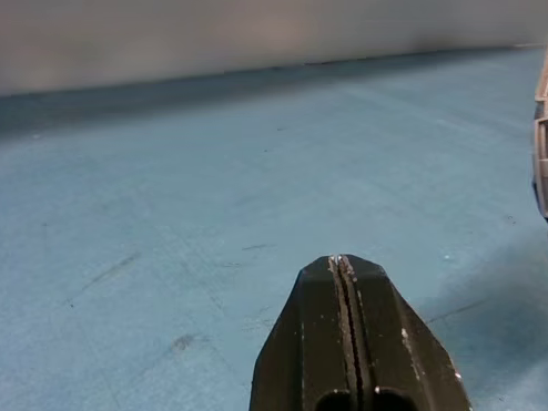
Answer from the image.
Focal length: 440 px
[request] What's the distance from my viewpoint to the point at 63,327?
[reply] About 7.5 inches.
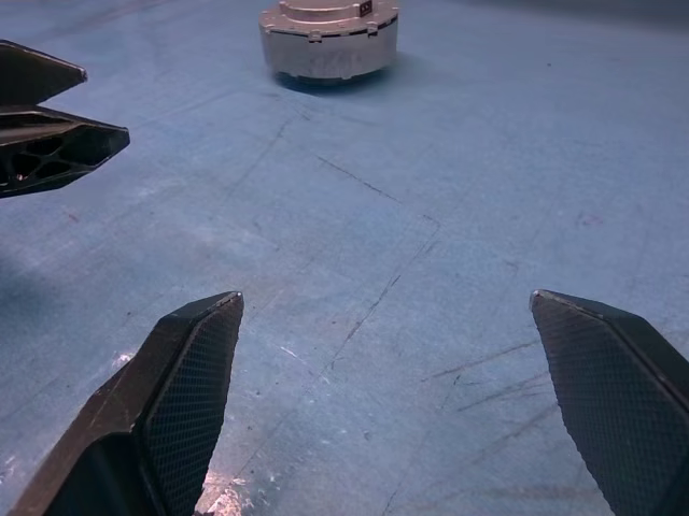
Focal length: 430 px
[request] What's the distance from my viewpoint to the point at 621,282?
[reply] About 6.3 inches.
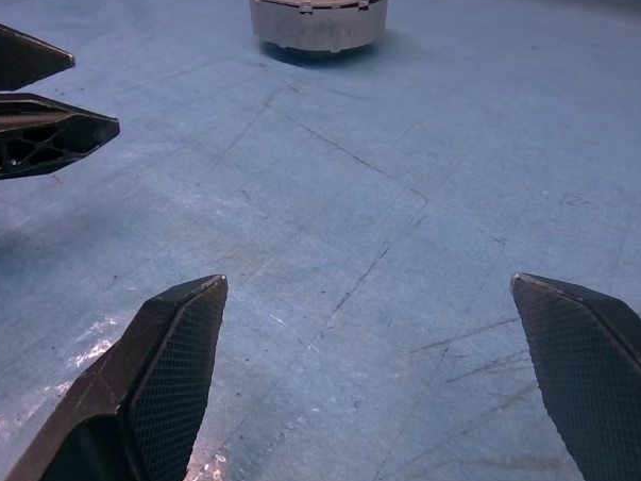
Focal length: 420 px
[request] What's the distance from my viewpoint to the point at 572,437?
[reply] About 3.1 inches.
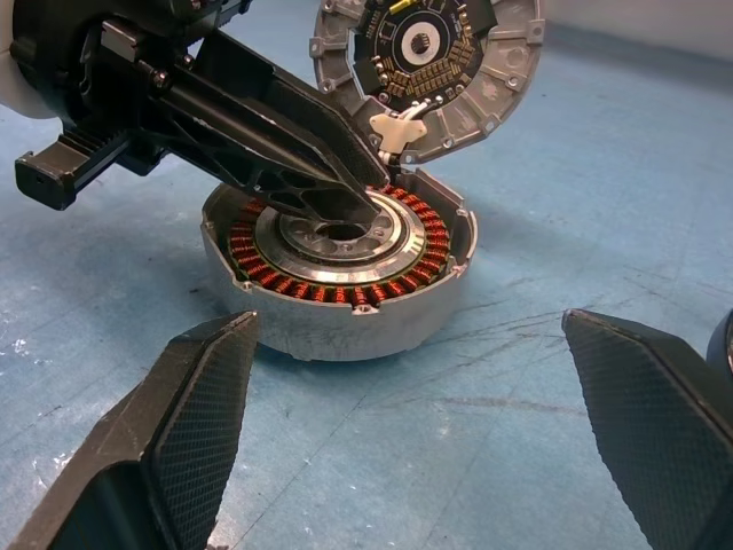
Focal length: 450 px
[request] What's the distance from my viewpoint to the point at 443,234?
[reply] About 6.7 inches.
